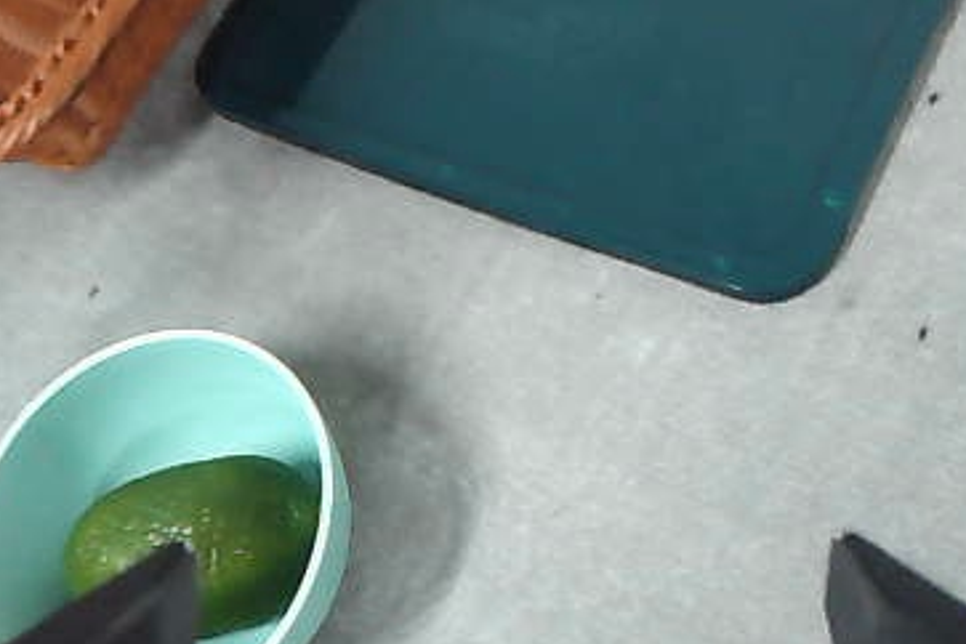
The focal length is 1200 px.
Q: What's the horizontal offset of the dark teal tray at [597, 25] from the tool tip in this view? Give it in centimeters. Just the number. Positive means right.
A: +3.2
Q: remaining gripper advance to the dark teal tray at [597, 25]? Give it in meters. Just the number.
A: 0.346
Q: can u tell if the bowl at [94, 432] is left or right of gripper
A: left
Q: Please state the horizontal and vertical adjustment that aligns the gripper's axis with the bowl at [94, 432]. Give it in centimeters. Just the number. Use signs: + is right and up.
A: -13.7, -11.4
